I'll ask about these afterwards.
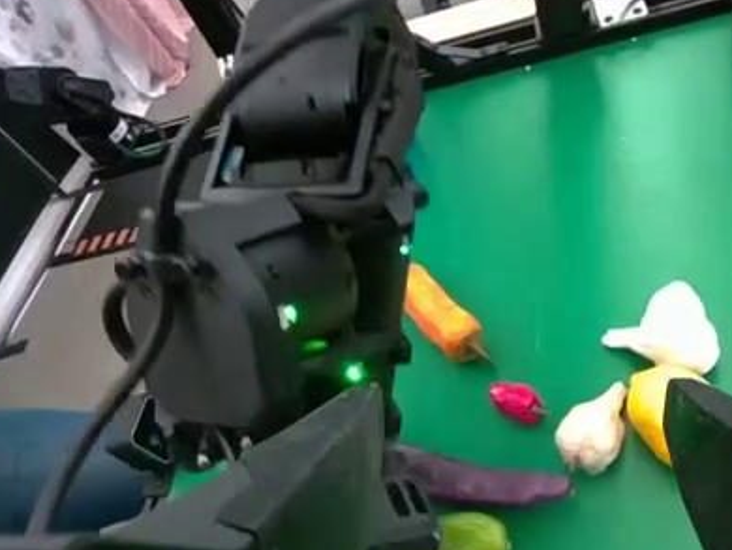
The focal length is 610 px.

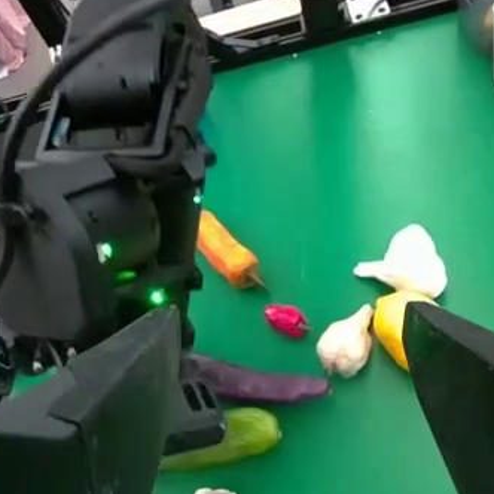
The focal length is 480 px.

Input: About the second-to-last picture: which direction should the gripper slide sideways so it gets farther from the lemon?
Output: Left.
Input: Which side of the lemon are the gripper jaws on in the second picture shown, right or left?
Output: Left.
